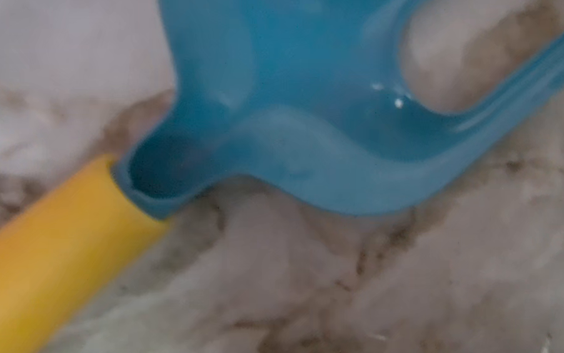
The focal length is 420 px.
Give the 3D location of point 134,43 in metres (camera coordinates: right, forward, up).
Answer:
(-0.027, 0.098, 0.024)

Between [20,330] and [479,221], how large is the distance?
0.09m

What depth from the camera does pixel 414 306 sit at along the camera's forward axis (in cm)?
9.4

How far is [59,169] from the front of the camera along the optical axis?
0.10 metres

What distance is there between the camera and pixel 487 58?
8.8 cm

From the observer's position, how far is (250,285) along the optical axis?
9.8cm

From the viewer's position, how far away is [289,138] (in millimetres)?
91

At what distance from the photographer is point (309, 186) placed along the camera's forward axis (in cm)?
9.2

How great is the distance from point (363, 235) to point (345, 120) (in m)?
0.03

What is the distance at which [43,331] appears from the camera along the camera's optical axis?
0.09 m

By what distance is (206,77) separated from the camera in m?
0.09

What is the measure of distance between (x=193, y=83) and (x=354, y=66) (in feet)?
0.10

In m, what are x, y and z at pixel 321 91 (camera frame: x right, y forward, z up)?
(0.009, 0.090, 0.016)

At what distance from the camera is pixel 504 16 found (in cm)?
8.7

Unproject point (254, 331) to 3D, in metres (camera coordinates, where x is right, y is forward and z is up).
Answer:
(-0.005, 0.099, -0.033)

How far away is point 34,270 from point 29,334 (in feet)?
0.04

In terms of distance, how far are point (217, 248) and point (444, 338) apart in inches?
2.22

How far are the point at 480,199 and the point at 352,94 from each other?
3.7cm
